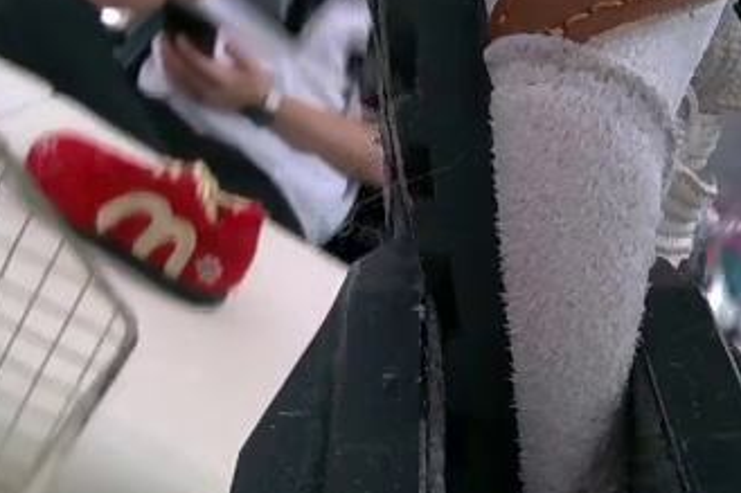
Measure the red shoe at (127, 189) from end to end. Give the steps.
Real span ≈ 15.3 cm
Opposite edges: (46, 137), (248, 267)
Span in the image = √((248 - 46)² + (267 - 137)²) = 240 px
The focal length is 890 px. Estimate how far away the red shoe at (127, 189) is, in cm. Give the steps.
Distance = focal length · real span / span in the image = 890 · 15.3 / 240 = 56.7 cm
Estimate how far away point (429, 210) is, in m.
0.074
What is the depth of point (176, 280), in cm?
54.9
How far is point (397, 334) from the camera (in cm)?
7.1
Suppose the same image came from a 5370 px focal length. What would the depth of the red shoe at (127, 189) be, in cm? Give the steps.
Distance = focal length · real span / span in the image = 5370 · 15.3 / 240 = 342.3 cm
